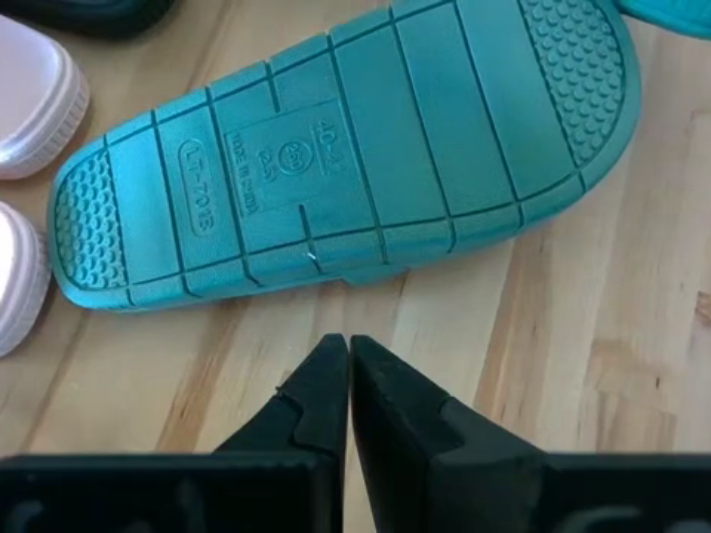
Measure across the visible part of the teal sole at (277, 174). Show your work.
Real size ≈ 23.0 cm
Endpoints: (50, 244), (636, 65)
Apparent size = √((636 − 50)² + (244 − 65)²) = 613 px
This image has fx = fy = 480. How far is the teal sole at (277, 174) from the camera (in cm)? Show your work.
Distance = focal length × real size / apparent size = 480 × 23.0 / 613 = 18.0 cm
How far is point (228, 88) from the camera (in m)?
0.178
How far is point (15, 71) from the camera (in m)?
0.217
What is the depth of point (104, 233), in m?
0.181
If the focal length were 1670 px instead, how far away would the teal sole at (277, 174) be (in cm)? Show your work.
Distance = focal length × real size / apparent size = 1670 × 23.0 / 613 = 62.7 cm
